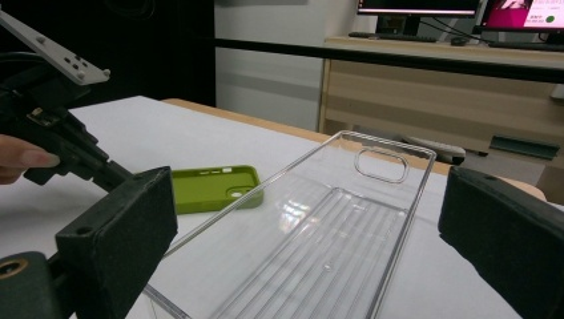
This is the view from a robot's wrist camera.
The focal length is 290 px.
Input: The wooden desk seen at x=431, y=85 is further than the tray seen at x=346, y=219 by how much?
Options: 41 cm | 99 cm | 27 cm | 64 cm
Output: 99 cm
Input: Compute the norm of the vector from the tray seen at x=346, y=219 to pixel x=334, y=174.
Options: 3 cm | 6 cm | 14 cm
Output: 6 cm
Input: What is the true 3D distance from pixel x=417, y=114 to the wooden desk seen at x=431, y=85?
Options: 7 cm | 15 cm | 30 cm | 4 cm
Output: 15 cm
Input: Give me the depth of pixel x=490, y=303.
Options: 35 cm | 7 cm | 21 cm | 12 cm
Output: 21 cm
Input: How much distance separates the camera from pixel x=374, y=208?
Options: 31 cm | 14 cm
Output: 31 cm
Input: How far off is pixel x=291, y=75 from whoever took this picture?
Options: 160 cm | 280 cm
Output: 160 cm
